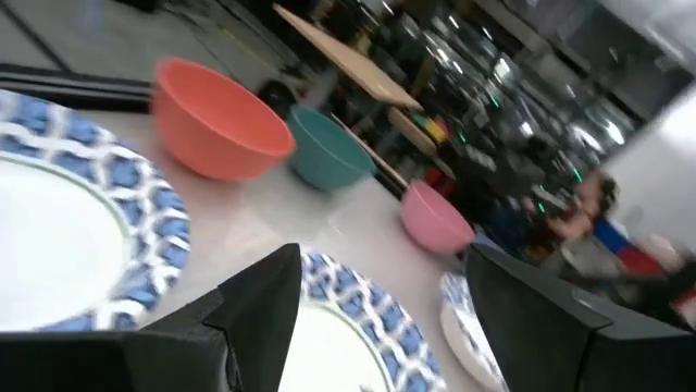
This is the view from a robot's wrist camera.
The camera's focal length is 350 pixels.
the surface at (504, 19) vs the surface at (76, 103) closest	The surface at (76, 103).
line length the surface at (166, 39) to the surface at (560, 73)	3.7 m.
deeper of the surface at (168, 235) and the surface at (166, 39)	The surface at (166, 39).
